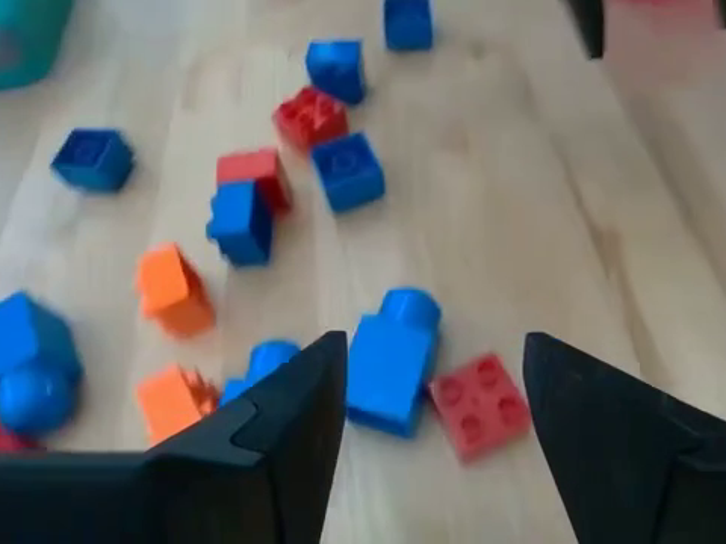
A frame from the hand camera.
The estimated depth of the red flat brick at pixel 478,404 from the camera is 18.8 centimeters.
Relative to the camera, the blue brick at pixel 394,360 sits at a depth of 19.1 centimeters.
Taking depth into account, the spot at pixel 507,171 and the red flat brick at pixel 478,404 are 14.1 centimeters apart.
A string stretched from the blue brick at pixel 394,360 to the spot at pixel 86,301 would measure 17.7 centimeters.
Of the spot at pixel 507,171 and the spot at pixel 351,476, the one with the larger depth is the spot at pixel 507,171.
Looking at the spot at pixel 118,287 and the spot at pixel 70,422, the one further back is the spot at pixel 118,287.
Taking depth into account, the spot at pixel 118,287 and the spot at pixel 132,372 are 5.2 centimeters apart.
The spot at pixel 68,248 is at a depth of 28.8 centimeters.
